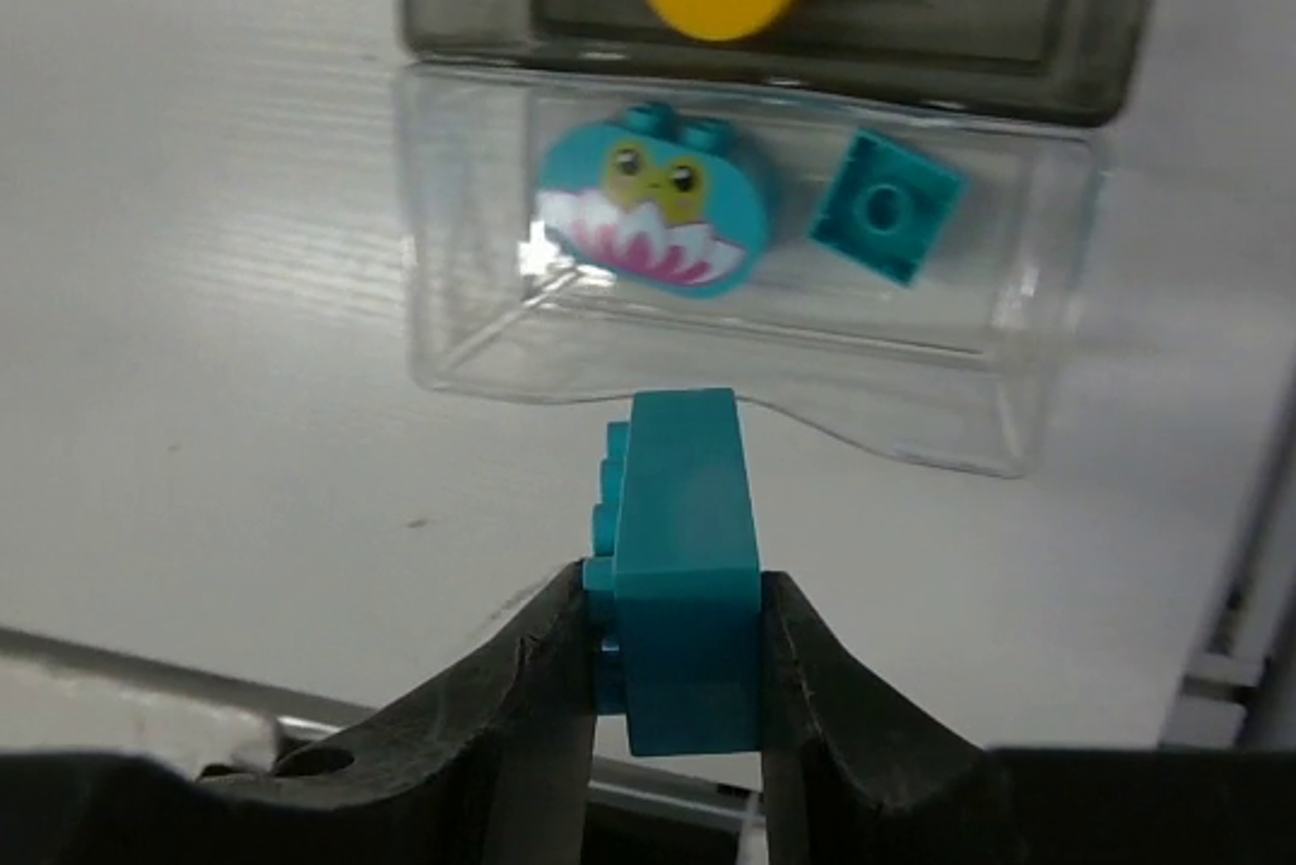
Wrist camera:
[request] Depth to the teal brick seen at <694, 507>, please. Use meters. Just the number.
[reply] 0.138
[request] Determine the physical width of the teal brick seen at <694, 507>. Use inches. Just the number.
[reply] 1.0
